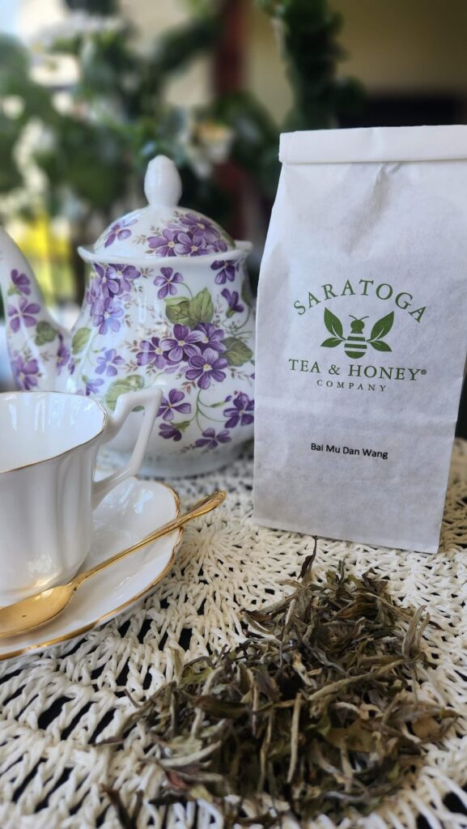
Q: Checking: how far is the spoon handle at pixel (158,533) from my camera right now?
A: 13.3 inches
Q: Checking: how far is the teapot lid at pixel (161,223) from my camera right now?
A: 15.3 inches
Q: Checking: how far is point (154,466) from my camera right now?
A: 16.8 inches
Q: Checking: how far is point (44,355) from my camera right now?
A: 16.5 inches
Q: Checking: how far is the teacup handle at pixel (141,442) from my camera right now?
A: 14.3 inches
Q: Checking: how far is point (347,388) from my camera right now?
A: 13.7 inches
